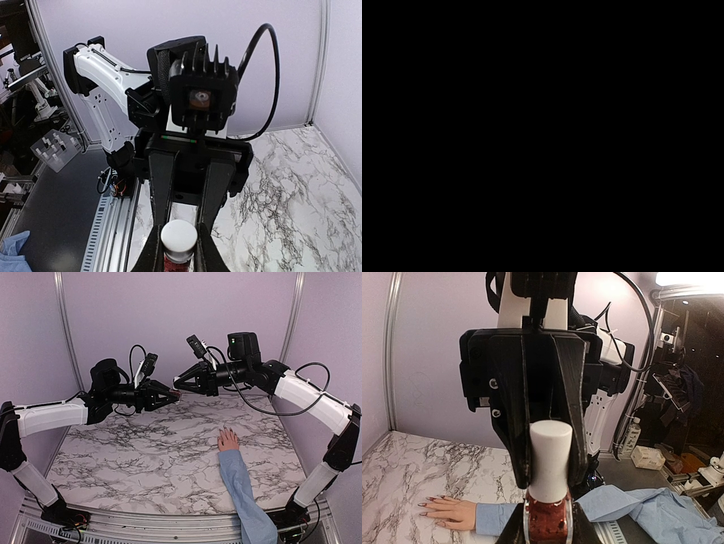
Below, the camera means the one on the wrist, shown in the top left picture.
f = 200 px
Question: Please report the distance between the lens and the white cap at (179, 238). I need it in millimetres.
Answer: 76 millimetres

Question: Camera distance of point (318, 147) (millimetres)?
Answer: 590 millimetres

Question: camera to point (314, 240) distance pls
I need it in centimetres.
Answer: 35.3 centimetres

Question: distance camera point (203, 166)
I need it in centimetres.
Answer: 15.2 centimetres

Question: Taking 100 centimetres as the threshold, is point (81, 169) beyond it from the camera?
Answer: nope

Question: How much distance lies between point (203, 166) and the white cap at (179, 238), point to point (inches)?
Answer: 3.2 inches

